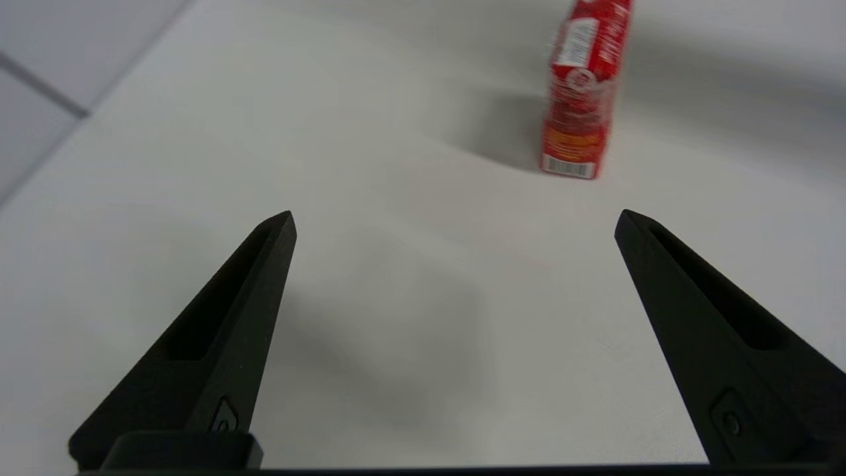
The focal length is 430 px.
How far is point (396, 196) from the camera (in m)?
0.283
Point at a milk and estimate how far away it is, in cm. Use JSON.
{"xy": [579, 93], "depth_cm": 19.4}
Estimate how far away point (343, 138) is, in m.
0.312
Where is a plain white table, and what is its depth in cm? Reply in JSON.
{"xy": [396, 276], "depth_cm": 26.0}
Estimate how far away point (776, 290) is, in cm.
21.1
